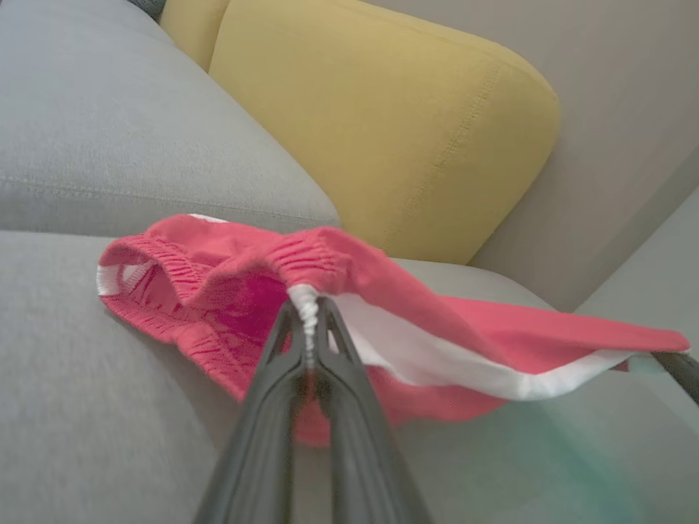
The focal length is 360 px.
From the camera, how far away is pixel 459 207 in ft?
2.15

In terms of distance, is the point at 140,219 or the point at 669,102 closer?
the point at 140,219

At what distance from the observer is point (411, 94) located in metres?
0.61

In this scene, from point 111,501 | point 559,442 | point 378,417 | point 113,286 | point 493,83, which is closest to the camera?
point 378,417

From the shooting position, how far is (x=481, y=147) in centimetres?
59.0

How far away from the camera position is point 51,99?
41.8cm

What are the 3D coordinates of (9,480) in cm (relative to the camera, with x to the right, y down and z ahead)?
(-12.4, 8.1, 10.8)

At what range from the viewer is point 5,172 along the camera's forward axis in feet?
1.01

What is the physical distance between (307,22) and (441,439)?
947 millimetres

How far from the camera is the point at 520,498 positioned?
224 millimetres

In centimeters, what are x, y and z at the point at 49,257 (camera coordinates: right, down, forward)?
(-19.6, -0.4, 20.8)

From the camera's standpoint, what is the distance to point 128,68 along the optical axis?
65.5 cm

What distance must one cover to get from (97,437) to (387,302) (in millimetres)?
135

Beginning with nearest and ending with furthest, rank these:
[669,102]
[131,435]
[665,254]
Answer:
[131,435] < [669,102] < [665,254]

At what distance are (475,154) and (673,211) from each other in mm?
554

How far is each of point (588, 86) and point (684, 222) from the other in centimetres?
38.0

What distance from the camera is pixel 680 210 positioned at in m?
0.84

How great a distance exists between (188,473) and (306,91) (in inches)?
32.87

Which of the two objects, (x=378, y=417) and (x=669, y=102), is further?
(x=669, y=102)

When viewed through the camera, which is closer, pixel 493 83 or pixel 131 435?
pixel 131 435

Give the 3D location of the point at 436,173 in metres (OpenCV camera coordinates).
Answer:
(0.138, -0.142, 0.598)

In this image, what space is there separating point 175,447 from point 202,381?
3.9cm

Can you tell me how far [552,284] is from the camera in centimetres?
75.4
